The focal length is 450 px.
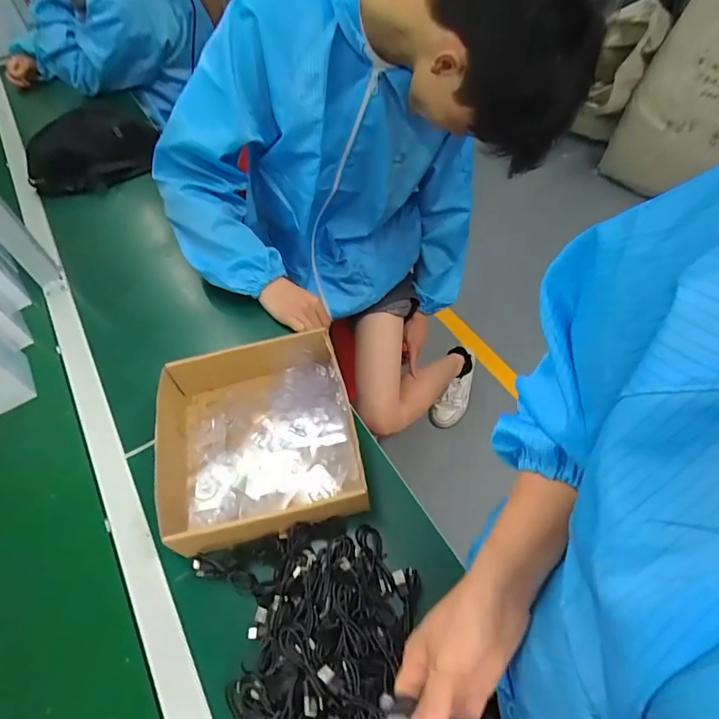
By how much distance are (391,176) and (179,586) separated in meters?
0.755

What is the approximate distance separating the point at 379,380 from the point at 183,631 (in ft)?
2.191

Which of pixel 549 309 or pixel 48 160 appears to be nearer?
pixel 549 309

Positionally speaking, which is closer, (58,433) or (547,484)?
(547,484)

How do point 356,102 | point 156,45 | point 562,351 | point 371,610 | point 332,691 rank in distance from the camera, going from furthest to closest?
point 156,45
point 356,102
point 371,610
point 332,691
point 562,351

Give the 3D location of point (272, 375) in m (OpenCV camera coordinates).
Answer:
(-0.129, 0.024, 0.675)

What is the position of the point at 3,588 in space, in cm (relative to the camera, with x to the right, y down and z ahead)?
(-42.7, 27.4, 54.5)

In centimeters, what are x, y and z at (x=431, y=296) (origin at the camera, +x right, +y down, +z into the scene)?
(17.6, -15.4, 110.8)

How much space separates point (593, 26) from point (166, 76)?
1.017 meters

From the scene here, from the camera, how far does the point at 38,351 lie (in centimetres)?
74.0

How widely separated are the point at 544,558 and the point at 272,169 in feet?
2.258

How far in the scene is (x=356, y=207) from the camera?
0.892m

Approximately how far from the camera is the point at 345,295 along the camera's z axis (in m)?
0.985

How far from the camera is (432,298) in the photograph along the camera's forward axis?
3.623 feet

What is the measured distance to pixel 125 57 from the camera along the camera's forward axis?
1088mm

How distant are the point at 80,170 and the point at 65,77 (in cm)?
37.8

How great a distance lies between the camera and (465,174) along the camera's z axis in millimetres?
947

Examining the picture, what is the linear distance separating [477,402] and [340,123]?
103.3 cm

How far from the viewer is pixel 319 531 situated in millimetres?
544

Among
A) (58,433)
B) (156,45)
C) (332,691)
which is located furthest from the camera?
(156,45)

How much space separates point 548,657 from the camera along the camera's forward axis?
31.1cm

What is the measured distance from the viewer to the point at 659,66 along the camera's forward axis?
2.160 m

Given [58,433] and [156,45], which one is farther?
[156,45]
